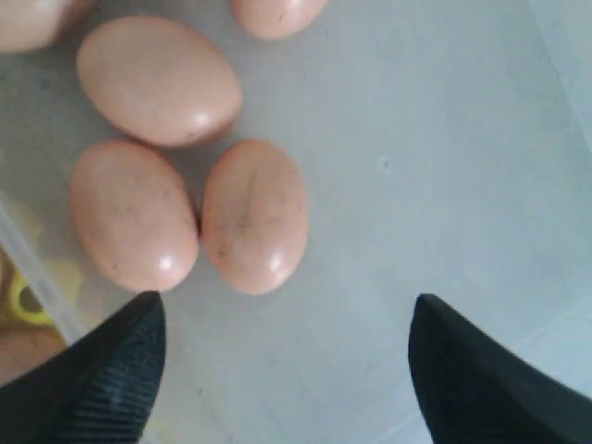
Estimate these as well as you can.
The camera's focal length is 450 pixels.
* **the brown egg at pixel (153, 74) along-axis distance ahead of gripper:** 54 mm.
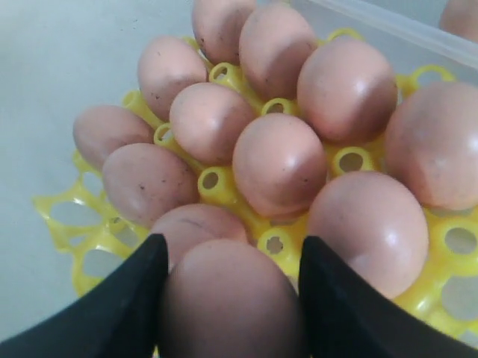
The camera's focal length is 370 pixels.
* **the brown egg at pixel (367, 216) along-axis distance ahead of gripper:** 9 mm.
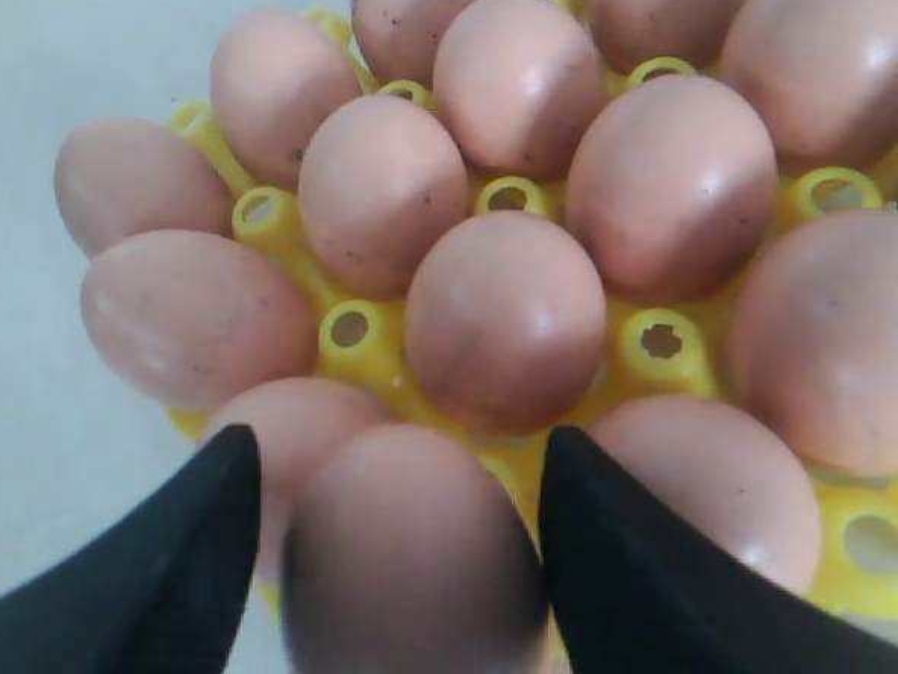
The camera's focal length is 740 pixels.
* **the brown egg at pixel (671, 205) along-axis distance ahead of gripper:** 38 mm.
